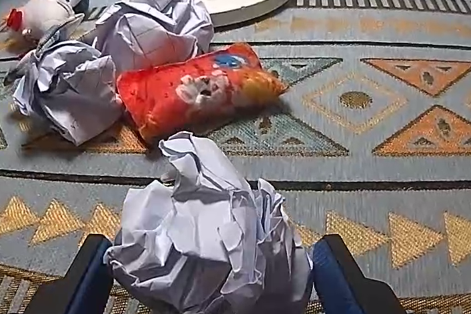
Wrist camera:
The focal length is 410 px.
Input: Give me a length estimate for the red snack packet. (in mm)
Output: 78 mm
